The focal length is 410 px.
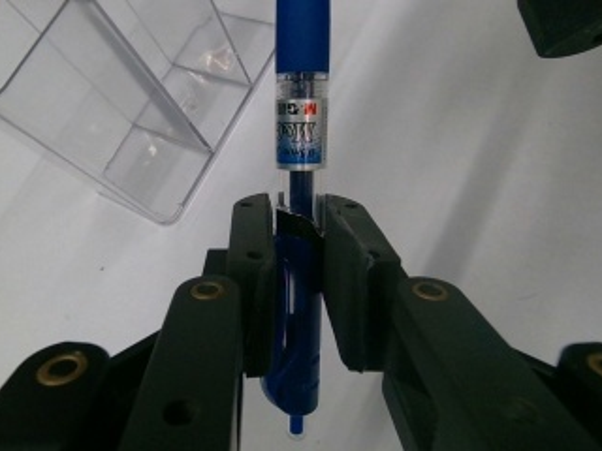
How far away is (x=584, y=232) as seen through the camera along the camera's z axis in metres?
0.160

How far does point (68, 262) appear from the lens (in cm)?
20.2

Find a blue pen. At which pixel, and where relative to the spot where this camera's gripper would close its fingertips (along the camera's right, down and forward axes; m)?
(301, 104), offset (0.000, -0.032, -0.032)

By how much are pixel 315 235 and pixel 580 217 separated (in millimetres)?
123

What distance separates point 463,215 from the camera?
17.0 cm

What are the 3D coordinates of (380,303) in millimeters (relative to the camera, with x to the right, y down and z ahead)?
(15, 15, 79)

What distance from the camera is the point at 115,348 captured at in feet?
0.594

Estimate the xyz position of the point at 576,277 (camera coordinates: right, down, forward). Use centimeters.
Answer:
(9.9, 1.9, 15.5)

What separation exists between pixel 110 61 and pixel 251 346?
0.107 meters

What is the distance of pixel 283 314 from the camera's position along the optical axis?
95 millimetres

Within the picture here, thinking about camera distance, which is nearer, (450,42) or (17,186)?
(450,42)

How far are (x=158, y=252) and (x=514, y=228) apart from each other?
0.154m

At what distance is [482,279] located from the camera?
161 mm

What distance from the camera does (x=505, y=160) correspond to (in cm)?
17.4

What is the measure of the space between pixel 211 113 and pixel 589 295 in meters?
0.168

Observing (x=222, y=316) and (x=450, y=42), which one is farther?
(x=450, y=42)

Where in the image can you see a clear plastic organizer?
(104, 85)

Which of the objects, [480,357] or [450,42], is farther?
[450,42]

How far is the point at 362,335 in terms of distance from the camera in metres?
0.080
